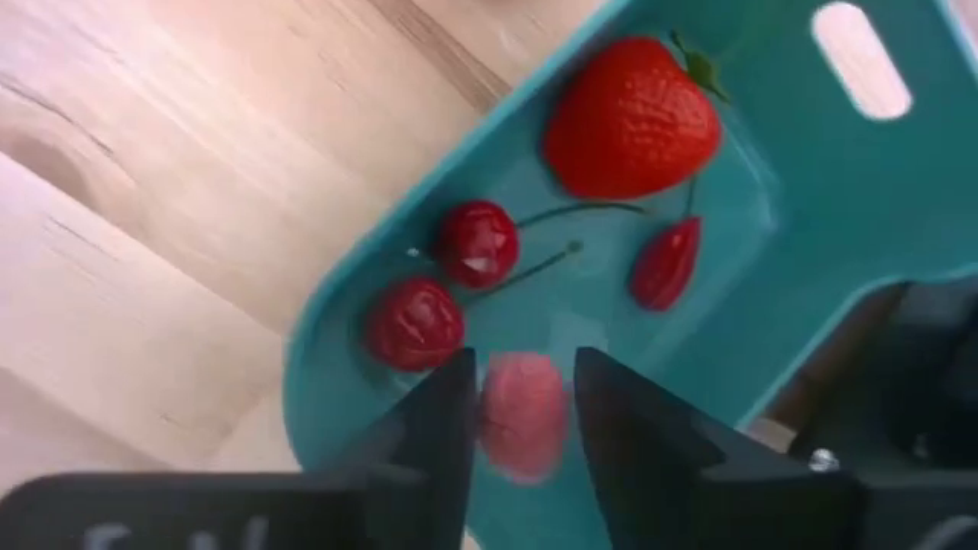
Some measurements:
Question: In the wrist camera image, what side-to-side and up-down translation aligns the tool tip with the strawberry at x=630, y=119, in millimetres?
Answer: 25 mm to the right, then 49 mm up

Question: How far to go forward till I'm level with the strawberry at x=630, y=119, in millimetres?
Answer: 31 mm

